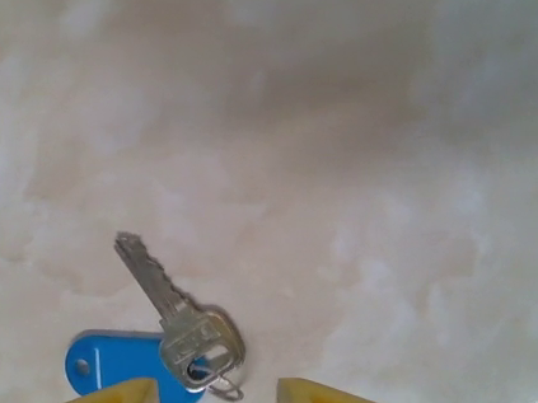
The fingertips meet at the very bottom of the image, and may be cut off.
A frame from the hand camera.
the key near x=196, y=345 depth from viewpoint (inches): 6.1
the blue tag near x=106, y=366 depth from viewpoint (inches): 6.5
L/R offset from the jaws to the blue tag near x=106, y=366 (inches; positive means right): -1.4
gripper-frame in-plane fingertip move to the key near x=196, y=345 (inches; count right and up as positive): -0.2, -1.3
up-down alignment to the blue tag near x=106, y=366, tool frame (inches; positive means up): -1.8
